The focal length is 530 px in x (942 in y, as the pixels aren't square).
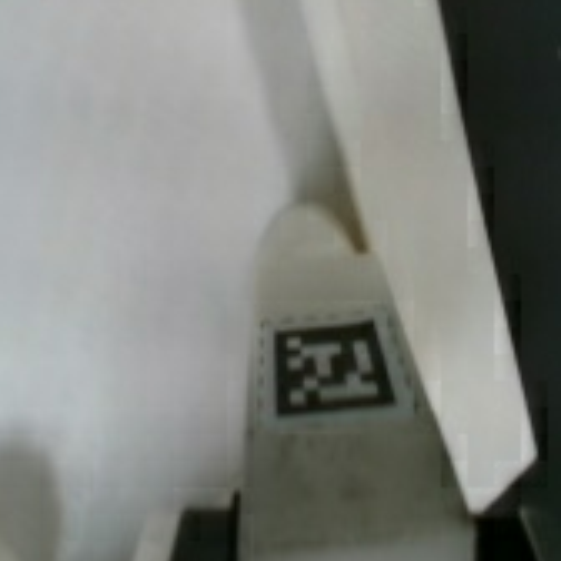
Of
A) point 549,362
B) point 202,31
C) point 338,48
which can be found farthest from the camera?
point 549,362

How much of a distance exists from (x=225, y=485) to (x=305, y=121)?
0.229 ft

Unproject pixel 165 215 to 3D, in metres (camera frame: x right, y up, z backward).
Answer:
(-0.033, 0.011, -0.154)

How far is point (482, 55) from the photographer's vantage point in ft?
0.495

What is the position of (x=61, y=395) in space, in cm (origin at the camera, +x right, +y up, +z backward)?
(-6.5, -1.9, -16.3)

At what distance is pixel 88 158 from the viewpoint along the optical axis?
15.1 cm

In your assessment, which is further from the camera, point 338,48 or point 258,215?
point 258,215

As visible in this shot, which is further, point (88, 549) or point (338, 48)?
point (88, 549)

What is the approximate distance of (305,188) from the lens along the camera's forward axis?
154 millimetres

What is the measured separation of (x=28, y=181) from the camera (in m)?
0.152

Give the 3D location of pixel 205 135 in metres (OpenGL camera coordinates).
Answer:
(-0.021, 0.023, -0.151)

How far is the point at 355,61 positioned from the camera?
0.121 m

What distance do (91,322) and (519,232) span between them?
0.428 feet

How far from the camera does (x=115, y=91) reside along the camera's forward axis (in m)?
0.148

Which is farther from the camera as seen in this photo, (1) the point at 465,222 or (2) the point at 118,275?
(2) the point at 118,275

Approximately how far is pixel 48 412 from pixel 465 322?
0.399 feet

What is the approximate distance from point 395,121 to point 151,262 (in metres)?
0.075

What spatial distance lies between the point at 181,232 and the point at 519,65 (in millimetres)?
103

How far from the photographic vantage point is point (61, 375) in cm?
16.2

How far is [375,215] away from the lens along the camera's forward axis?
12.8 centimetres

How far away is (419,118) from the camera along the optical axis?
0.406 feet

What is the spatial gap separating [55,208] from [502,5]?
0.432ft

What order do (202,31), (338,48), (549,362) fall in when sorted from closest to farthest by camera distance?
(338,48)
(202,31)
(549,362)
